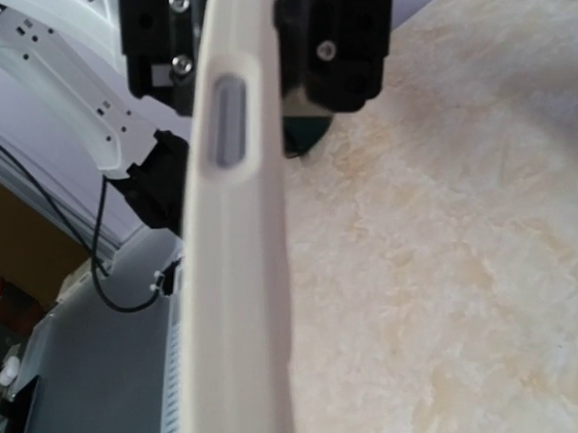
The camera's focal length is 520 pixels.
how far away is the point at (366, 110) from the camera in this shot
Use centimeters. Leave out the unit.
58.7

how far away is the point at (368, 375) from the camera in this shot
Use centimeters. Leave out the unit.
34.3

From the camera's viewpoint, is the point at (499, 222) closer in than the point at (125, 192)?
yes

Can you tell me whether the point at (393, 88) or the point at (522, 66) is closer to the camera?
point at (522, 66)

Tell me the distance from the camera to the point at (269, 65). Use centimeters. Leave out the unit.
8.1

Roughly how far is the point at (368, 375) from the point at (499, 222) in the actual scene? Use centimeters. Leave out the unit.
13.9

